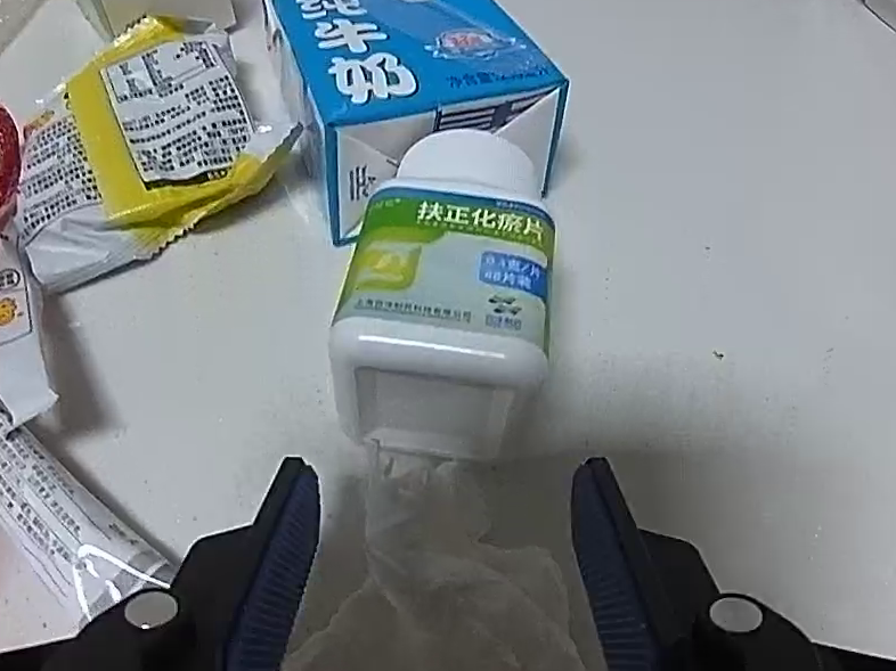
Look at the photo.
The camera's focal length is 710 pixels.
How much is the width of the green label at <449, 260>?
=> 3.8 cm
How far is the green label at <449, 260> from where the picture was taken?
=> 13.3 cm
